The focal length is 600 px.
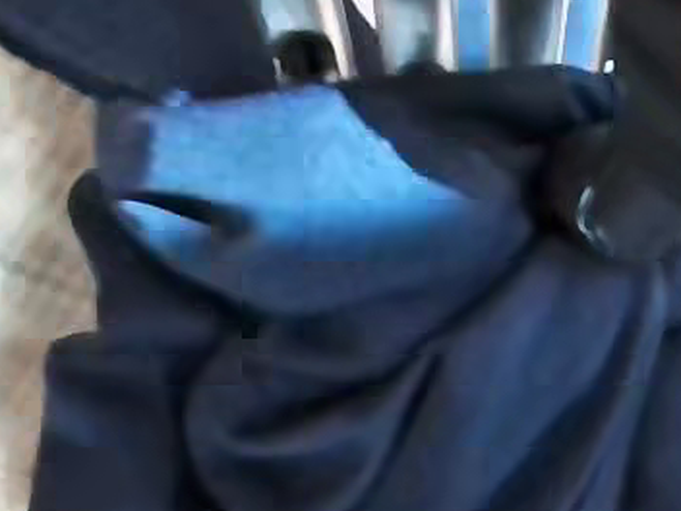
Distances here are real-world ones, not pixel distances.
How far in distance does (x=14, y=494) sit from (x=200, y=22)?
0.488 ft

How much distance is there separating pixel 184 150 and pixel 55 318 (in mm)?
95

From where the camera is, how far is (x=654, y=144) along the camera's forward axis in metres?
0.073

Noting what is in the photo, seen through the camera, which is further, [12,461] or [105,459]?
[12,461]

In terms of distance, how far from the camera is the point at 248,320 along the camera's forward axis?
0.398ft

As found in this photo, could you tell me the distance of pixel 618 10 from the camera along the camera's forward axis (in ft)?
0.201

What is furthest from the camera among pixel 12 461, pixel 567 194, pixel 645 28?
pixel 12 461

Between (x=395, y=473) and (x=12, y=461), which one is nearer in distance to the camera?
(x=395, y=473)

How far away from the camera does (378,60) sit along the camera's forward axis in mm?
171

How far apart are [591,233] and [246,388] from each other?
0.068m

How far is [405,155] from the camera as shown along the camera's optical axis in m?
0.112

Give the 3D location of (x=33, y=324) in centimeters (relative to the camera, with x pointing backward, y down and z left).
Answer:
(-19.1, 2.0, 8.6)

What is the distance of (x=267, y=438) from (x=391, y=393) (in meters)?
0.023

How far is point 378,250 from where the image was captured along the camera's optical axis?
0.114m

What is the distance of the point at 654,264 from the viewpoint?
111 millimetres

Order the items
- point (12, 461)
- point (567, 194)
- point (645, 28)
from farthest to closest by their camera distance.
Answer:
1. point (12, 461)
2. point (567, 194)
3. point (645, 28)

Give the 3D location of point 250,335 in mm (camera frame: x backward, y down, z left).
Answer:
(-121, 16, 17)

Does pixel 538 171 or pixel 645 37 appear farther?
pixel 538 171

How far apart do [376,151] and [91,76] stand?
83 millimetres

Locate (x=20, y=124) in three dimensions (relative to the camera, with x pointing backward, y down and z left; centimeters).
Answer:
(-17.8, -3.5, 8.3)

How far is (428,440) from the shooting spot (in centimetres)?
10.9

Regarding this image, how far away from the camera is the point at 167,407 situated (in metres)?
0.121

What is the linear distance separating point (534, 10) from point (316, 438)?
0.096 metres
